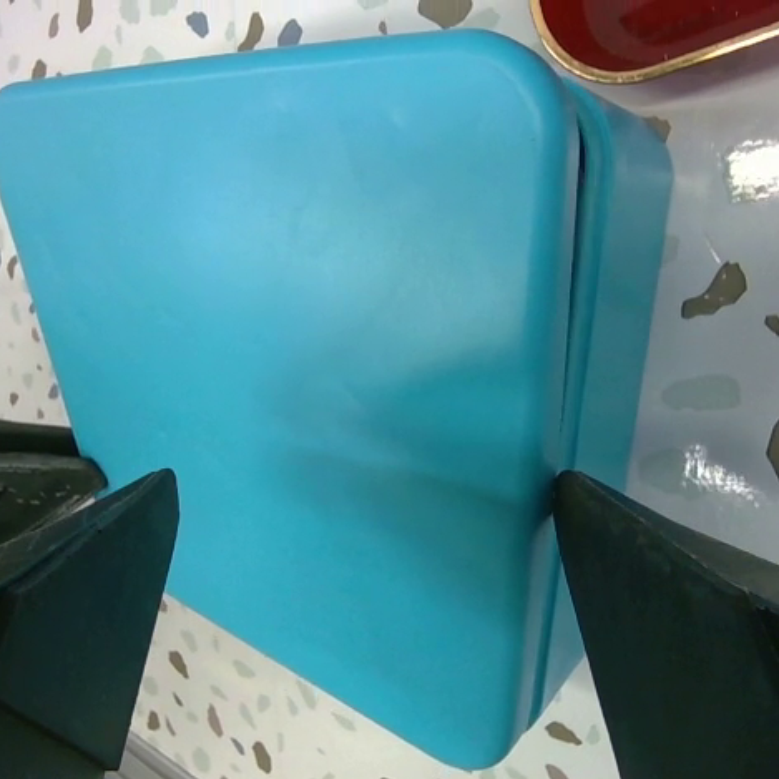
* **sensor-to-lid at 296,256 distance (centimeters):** 14.9
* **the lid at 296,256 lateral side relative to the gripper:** left
